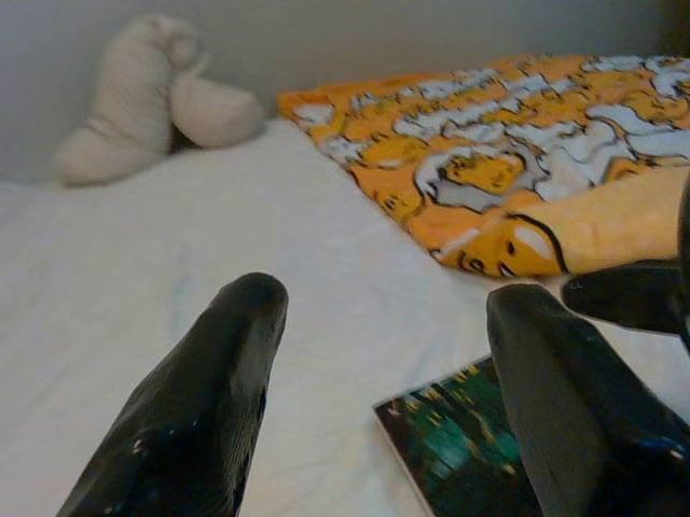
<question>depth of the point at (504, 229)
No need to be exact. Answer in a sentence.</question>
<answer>By my estimate, the point at (504, 229) is 0.40 m from the camera.</answer>
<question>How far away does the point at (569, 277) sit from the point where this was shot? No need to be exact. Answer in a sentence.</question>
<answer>Looking through the camera, the point at (569, 277) is about 0.37 m away.</answer>
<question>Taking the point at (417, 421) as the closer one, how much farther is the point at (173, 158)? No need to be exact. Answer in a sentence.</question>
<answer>Relative to the camera, the point at (173, 158) is deeper than the point at (417, 421) by 0.65 m.</answer>
